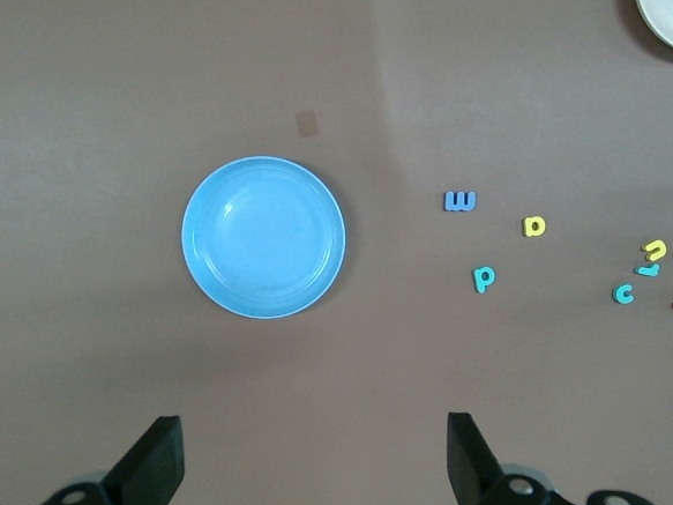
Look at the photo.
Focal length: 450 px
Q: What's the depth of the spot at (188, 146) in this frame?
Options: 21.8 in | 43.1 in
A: 21.8 in
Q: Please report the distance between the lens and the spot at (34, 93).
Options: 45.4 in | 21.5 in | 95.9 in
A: 21.5 in
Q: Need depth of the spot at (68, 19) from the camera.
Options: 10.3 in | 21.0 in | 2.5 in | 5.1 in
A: 21.0 in
